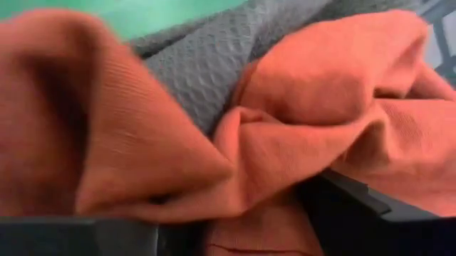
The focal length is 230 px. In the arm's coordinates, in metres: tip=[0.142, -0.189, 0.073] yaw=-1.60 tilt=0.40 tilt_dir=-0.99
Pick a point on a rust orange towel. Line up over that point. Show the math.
Rust orange towel: pixel (286, 142)
Where the gripper would land: (253, 168)
Gap right in the image: about -0.011 m (as if seen from straight overhead; perspective puts the point's pixel right of the landing spot)
Gap up in the image: about 0.021 m
Image right, in the arm's axes = (cos(yaw), sin(yaw)) = (cos(-1.60), sin(-1.60)) = (-0.029, -1.000)
Image up, in the arm's axes = (-sin(yaw), cos(yaw)) = (1.000, -0.029)
Move = gap right * image right + gap up * image up = -0.011 * (-0.029, -1.000) + 0.021 * (1.000, -0.029) = (0.021, 0.010) m
New position = tip + move = (0.142, -0.189) + (0.021, 0.010) = (0.163, -0.179) m
Length of the move = sqrt(0.021^2 + 0.010^2) = 0.023 m
Already lined up (within 0.02 m)? 0.023 >= 0.02, so no
